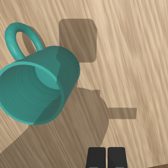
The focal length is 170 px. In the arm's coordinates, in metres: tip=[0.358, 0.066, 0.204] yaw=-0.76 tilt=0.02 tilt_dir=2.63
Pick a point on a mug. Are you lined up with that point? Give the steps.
Mug: pixel (32, 83)
Spot straight below the gripper: (109, 67)
Offset right in the image: about -0.108 m
Offset up in the image: about -0.018 m
Image right, in the arm's axes = (cos(yaw), sin(yaw)) = (cos(-0.76), sin(-0.76)) = (0.725, -0.689)
Image up, in the arm's axes = (-sin(yaw), cos(yaw)) = (0.689, 0.725)
Move = offset right * image right + offset up * image up = -0.108 * (0.725, -0.689) + (-0.018) * (0.689, 0.725) = (-0.091, 0.061) m
Target = tip + move = (0.358, 0.066) + (-0.091, 0.061) = (0.267, 0.127) m
Length of the move = sqrt((-0.091)^2 + 0.061^2) = 0.110 m
Lined up (within 0.02 m)? 0.110 >= 0.02, so no
